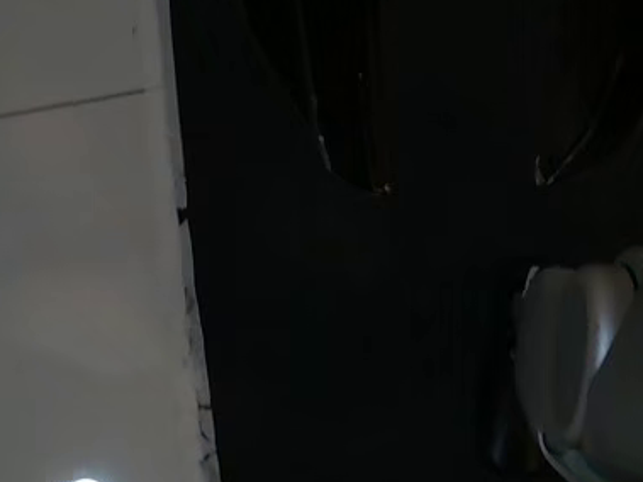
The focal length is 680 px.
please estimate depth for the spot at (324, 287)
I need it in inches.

Looks like 23.8 inches.

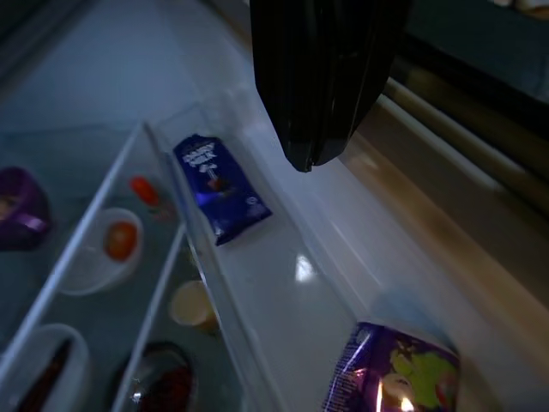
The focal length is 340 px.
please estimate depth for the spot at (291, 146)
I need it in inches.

Looks like 3.4 inches.

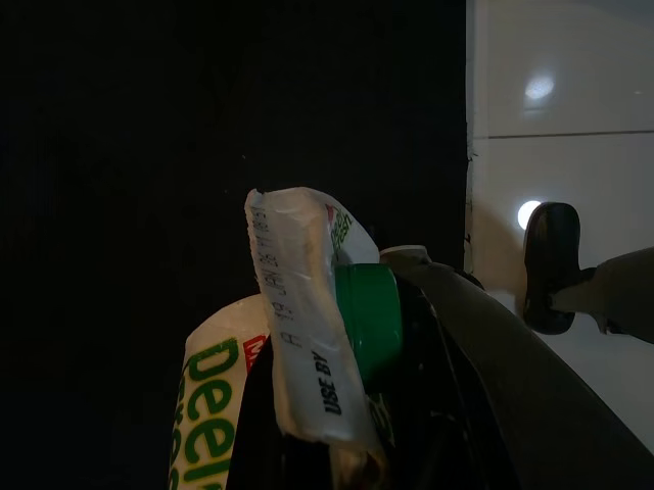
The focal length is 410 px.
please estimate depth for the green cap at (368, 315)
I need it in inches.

Looks like 3.1 inches.

